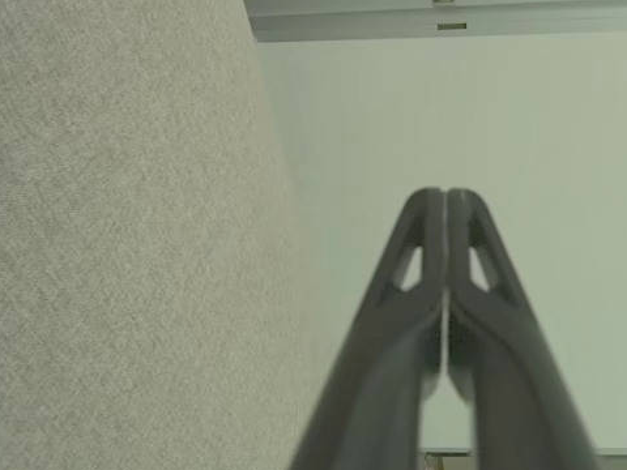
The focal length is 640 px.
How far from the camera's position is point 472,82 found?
2.528ft

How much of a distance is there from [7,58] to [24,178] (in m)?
0.037

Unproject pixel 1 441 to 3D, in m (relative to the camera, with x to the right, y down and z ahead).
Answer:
(-0.092, 0.062, 0.214)

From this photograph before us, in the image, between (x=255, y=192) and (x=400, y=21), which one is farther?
(x=400, y=21)

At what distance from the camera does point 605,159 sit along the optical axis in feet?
2.643

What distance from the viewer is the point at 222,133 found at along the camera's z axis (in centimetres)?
36.2

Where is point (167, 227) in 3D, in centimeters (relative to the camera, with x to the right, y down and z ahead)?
(-6.4, -0.4, 30.3)

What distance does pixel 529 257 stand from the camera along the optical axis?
0.944 m

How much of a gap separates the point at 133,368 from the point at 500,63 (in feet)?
2.002

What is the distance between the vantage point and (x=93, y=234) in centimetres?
25.0

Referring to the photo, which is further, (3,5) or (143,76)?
(143,76)

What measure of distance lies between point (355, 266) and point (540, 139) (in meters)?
0.361

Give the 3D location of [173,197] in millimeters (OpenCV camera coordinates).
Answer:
(-63, -18, 307)

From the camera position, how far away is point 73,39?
0.234 m

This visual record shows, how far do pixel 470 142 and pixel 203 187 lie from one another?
56.8 centimetres

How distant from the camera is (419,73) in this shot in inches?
30.54

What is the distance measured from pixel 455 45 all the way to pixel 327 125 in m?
0.207

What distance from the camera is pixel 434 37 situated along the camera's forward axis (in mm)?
738

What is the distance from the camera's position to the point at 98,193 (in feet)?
0.827

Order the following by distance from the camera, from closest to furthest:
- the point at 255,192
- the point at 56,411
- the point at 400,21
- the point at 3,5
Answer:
the point at 3,5, the point at 56,411, the point at 255,192, the point at 400,21

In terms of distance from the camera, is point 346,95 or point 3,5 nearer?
point 3,5

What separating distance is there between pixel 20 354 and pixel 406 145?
68.9 centimetres

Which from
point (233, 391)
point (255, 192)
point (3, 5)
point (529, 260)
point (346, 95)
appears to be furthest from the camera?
point (529, 260)
